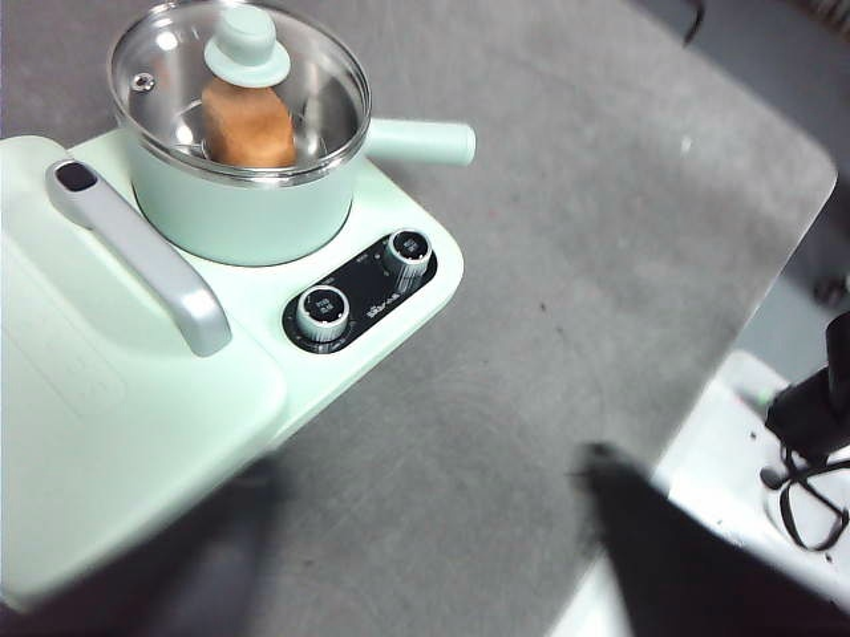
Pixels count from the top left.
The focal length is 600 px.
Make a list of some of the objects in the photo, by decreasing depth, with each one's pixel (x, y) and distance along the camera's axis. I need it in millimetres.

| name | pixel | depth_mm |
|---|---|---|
| mint green pot | [158, 72] | 373 |
| glass pot lid | [158, 73] | 373 |
| brown bread | [243, 126] | 370 |
| mint green electric cooker | [173, 316] | 328 |

